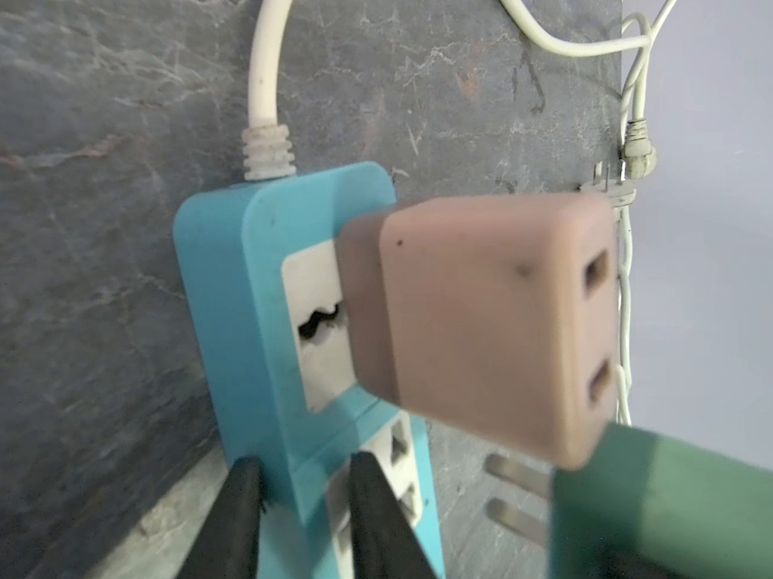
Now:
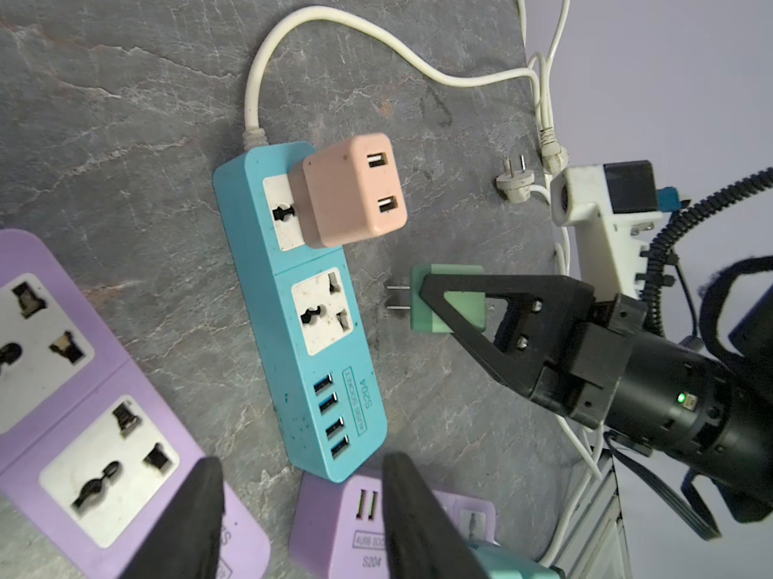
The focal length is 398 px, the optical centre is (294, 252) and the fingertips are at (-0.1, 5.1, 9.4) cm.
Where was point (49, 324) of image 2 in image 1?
out of view
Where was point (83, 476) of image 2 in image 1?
out of view
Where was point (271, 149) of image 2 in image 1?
[305, 186]
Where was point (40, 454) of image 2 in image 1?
out of view
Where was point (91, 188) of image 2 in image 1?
out of view
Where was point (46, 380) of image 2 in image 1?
out of view
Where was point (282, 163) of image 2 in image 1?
[325, 216]
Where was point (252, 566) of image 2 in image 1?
out of view
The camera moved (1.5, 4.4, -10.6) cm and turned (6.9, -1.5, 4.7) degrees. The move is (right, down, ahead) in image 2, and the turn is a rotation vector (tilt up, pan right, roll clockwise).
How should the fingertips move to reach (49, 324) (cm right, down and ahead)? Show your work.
Match in image 1: out of view, so can't triangulate
Depth ≈ 12.8 cm
Right of the camera = (x − centre x) × depth ÷ focal length = (49 − 294) × 12.8 ÷ 398 = -7.9 cm
Down from the camera = (y − centre y) × depth ÷ focal length = (324 − 252) × 12.8 ÷ 398 = 2.3 cm
From the fingertips = (right, down, depth) − fingertips = (-7.9, 2.3, 12.8) − (-0.1, 5.1, 9.4) = (-7.8, -2.8, 3.4) cm
If I closed now, would that point be between the fingertips? no
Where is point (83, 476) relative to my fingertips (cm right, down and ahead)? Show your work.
Match in image 1: out of view, so can't triangulate
Depth ≈ 12.9 cm
Right of the camera ≈ -6.9 cm
Down from the camera ≈ 6.8 cm
From the fingertips = (right, down, depth) − fingertips = (-6.9, 6.8, 12.9) − (-0.1, 5.1, 9.4) = (-6.8, 1.7, 3.5) cm
If I closed now, would that point be between the fingertips? no
